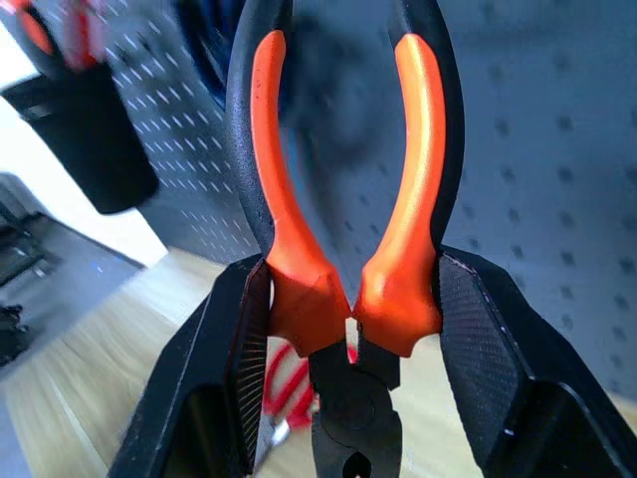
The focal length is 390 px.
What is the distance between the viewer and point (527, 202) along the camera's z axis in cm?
19.3

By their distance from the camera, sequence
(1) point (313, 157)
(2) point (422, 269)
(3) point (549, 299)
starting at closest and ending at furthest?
(2) point (422, 269) < (3) point (549, 299) < (1) point (313, 157)

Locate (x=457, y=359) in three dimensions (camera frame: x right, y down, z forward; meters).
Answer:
(0.030, 0.026, 0.082)

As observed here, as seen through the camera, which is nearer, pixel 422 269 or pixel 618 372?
pixel 422 269

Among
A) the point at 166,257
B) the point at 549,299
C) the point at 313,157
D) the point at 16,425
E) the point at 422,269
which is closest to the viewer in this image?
the point at 422,269

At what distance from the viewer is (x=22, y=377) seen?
1.717ft

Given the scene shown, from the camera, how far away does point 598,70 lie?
0.140 metres

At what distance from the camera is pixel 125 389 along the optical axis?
432 mm

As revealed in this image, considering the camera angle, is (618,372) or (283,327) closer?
(283,327)

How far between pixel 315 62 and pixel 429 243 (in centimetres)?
16.2

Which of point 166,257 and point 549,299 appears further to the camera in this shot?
point 166,257

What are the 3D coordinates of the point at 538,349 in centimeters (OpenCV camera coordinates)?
(3.6, 1.8, 6.2)

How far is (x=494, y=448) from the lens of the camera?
6.7cm

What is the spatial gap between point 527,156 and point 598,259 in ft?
0.211

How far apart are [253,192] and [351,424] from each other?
0.188ft

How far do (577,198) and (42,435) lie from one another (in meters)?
0.534

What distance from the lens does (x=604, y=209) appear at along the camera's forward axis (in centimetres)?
17.2

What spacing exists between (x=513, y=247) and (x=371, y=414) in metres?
0.164

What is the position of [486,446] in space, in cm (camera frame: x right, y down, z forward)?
(3.1, 3.7, 6.9)

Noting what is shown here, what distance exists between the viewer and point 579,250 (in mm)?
192

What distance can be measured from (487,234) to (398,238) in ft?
0.508

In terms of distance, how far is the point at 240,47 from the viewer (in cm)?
9.1

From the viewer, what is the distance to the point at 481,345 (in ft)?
0.232
